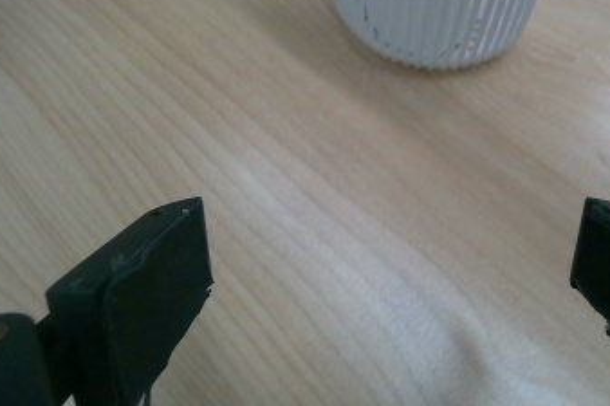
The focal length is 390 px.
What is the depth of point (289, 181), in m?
0.18
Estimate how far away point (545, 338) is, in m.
0.14
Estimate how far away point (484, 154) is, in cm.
18.6
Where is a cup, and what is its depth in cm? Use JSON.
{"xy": [439, 13], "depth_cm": 17.8}
